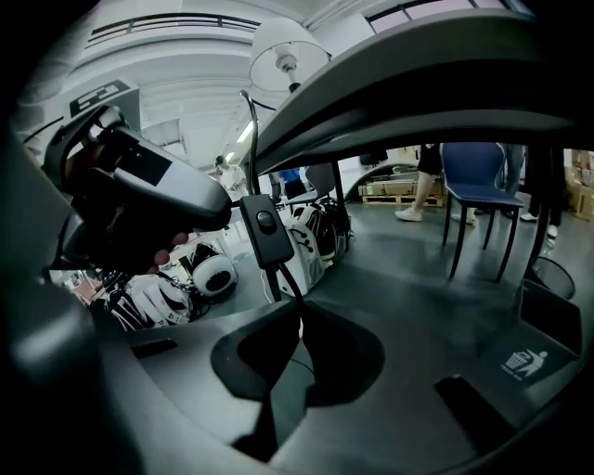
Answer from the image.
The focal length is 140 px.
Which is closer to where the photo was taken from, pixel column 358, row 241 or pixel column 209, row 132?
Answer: Pixel column 358, row 241.
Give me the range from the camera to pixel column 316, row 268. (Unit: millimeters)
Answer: 776 millimetres.
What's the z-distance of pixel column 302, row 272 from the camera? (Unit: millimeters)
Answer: 725 millimetres.
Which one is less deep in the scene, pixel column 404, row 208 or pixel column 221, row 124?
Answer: Pixel column 404, row 208.
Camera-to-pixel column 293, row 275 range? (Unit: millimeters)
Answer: 723 millimetres.
